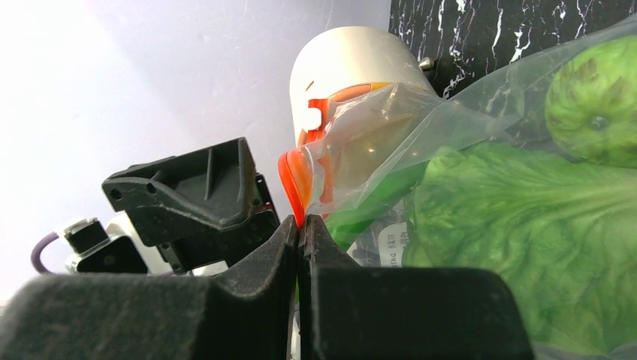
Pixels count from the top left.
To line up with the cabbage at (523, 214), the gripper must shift right.
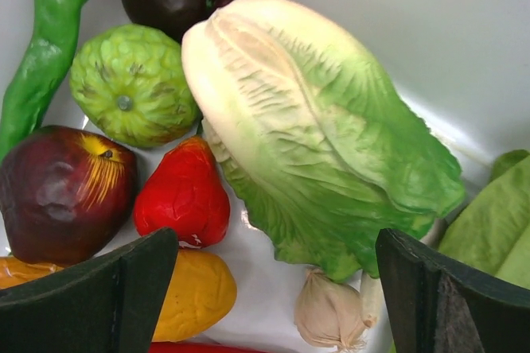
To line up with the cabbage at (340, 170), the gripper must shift right.
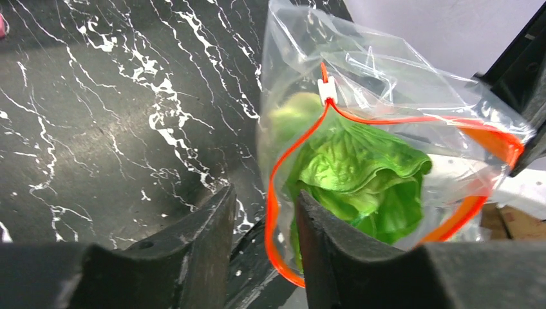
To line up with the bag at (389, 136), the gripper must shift right.
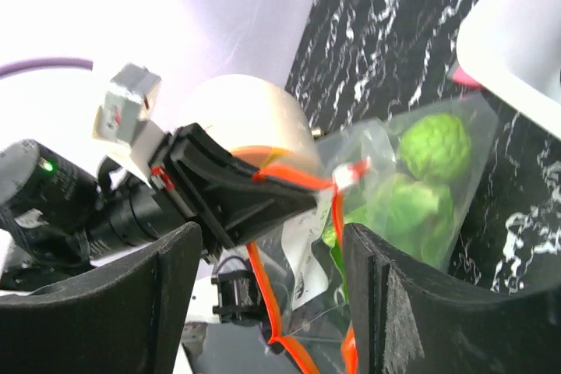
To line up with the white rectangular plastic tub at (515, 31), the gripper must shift right.
